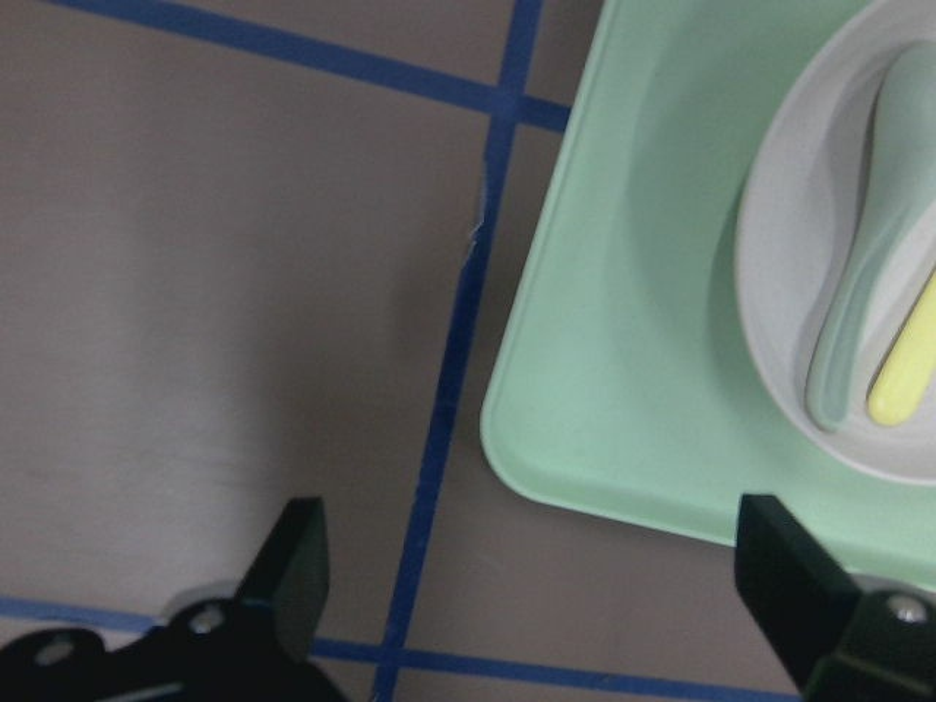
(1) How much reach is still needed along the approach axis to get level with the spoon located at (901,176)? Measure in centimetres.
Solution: 10.3 centimetres
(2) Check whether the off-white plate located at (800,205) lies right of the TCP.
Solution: Yes
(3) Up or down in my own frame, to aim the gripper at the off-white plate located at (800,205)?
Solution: Up
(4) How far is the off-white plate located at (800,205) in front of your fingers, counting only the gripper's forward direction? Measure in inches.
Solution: 4.1 inches
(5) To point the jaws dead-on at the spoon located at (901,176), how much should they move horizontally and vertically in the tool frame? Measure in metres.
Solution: 0.135 metres right, then 0.081 metres up
